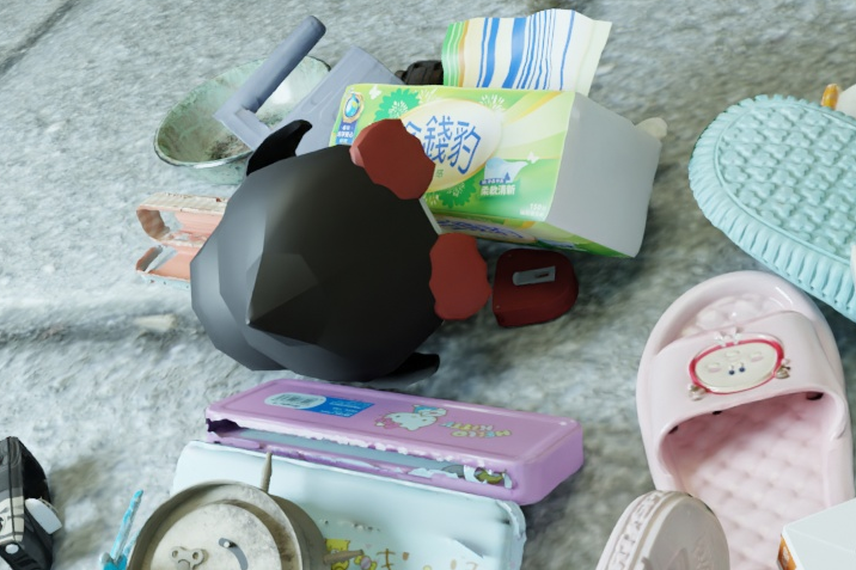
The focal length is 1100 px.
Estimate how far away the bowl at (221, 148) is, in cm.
91.2
